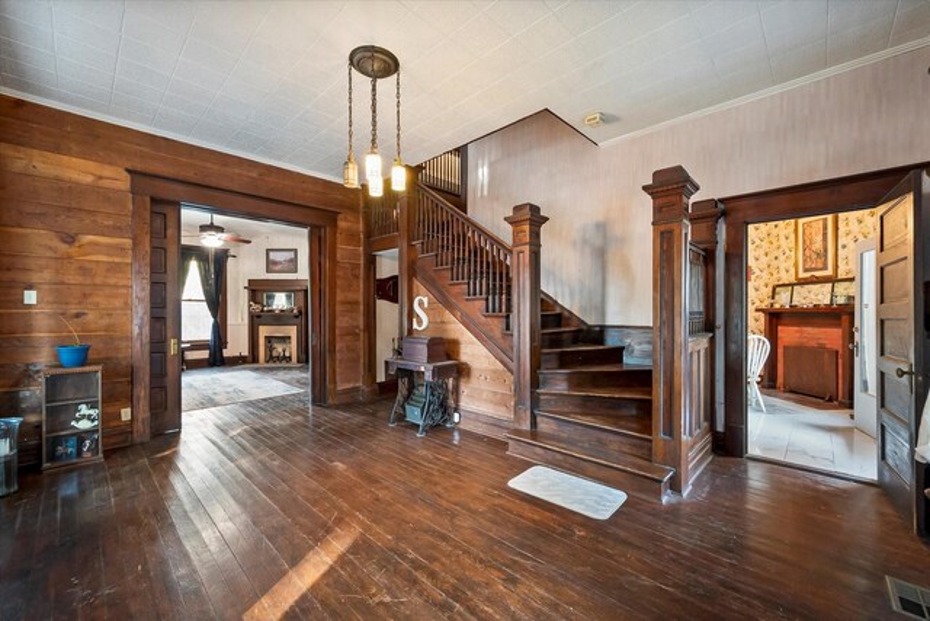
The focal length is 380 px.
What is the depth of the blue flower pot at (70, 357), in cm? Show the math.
Opposite edges: (56, 354), (88, 354)
Real size ≈ 27.8 cm
Size in pixels = 88 − 56 = 32 px
Distance = focal length × real size ÷ size in pixels = 380 × 27.8 ÷ 32 = 330.1 cm
